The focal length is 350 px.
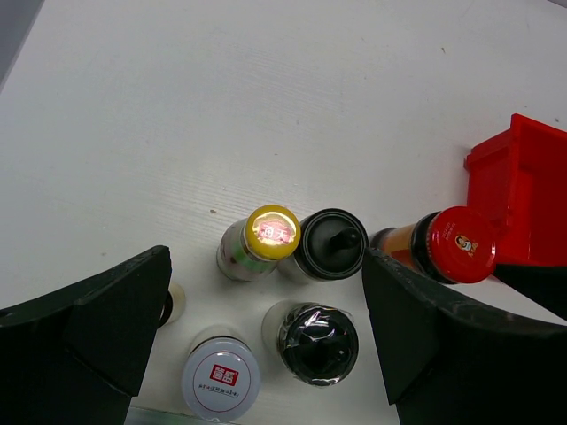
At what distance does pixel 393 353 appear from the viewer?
0.108 metres

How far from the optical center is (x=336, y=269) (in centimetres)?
28.6

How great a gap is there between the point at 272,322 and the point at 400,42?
0.417 m

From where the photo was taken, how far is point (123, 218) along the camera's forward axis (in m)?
0.363

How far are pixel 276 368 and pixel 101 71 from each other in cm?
38.1

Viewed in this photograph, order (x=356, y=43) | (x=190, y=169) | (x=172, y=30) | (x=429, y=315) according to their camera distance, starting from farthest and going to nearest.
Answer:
(x=356, y=43) > (x=172, y=30) > (x=190, y=169) > (x=429, y=315)

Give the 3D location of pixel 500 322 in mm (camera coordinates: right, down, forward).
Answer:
(44, 21, 68)

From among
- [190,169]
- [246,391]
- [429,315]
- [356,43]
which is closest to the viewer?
[429,315]

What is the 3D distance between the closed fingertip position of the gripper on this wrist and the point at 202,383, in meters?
0.165

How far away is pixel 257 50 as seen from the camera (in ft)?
1.429

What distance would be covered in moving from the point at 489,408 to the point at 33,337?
8.8 centimetres

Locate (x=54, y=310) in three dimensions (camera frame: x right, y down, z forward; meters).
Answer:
(-0.051, 0.022, 0.079)

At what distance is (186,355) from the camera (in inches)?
13.76

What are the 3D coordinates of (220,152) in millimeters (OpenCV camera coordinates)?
(-65, -72, 399)

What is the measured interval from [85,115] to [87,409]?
1.203 ft

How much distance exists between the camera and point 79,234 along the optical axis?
351 mm

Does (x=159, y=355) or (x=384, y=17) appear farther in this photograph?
(x=384, y=17)

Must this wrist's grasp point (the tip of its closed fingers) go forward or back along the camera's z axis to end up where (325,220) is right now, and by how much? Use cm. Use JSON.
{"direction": "forward", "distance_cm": 14.3}

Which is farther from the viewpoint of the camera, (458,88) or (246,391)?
(458,88)

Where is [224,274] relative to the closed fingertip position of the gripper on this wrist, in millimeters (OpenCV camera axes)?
(-50, 46, 218)

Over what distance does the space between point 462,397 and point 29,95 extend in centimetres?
45.7

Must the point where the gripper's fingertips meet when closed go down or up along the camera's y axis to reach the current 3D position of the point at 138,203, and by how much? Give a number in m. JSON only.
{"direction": "up", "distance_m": 0.030}

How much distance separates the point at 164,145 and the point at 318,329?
0.258 m

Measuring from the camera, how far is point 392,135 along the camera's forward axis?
450mm

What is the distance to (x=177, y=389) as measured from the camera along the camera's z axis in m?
0.342

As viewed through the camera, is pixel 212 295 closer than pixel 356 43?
Yes

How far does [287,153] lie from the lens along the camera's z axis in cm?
41.6
